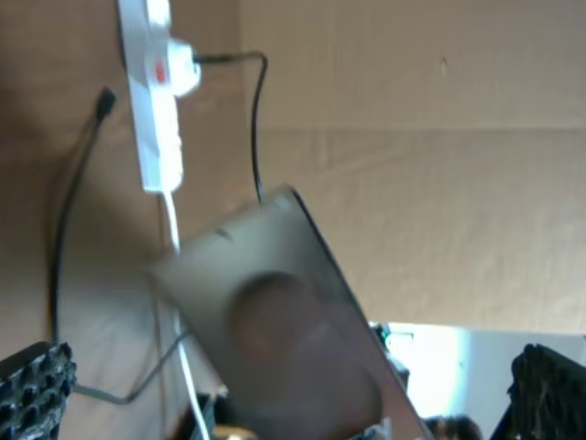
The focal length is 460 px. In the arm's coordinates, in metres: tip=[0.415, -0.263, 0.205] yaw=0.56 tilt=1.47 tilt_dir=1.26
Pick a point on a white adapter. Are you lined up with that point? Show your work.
White adapter: pixel (160, 68)
Spot straight below the gripper: left of the picture
Gap right in the picture: about 0.267 m
Gap up in the picture: about 0.242 m
Picture right, in the arm's axes = (cos(yaw), sin(yaw)) = (cos(0.56), sin(0.56)) = (0.847, 0.531)
Picture up, in the arm's axes = (-sin(yaw), cos(yaw)) = (-0.531, 0.847)
Move = gap right * picture right + gap up * picture up = 0.267 * (0.847, 0.531) + 0.242 * (-0.531, 0.847) = (0.098, 0.347) m
Goal = tip + move = (0.415, -0.263) + (0.098, 0.347) = (0.513, 0.084) m
Length of the move = sqrt(0.098^2 + 0.347^2) = 0.361 m
Lined up (within 0.02 m)? 0.361 >= 0.02, so no
